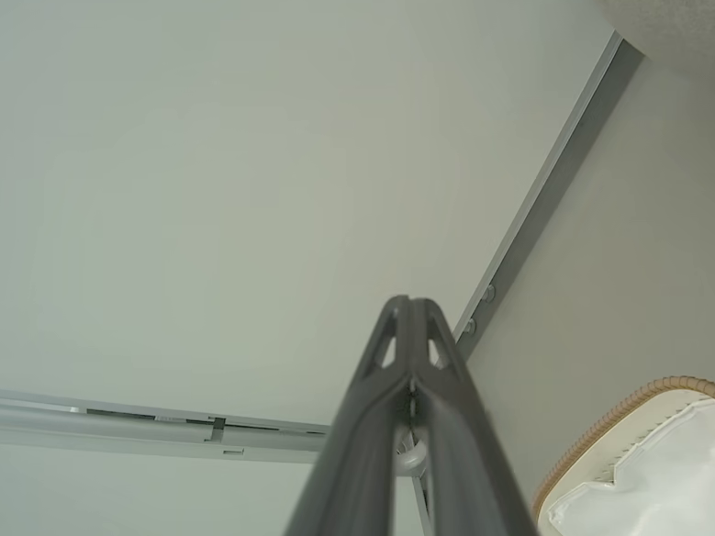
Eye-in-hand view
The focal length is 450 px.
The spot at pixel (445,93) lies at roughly 0.643 meters from the camera.
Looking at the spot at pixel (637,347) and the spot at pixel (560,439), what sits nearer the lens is the spot at pixel (637,347).
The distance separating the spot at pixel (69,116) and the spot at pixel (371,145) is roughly 0.406 meters.
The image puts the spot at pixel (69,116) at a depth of 0.622 meters.
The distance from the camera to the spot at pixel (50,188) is 0.671 meters.
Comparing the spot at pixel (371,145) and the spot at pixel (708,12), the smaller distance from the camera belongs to the spot at pixel (708,12).
